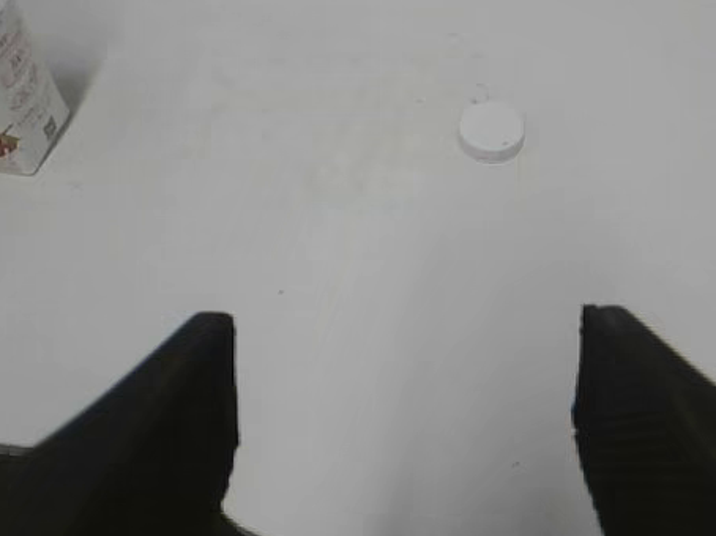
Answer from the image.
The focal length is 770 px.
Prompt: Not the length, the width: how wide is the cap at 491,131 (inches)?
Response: Roughly 1.6 in.

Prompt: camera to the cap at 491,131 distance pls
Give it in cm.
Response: Roughly 46.0 cm.

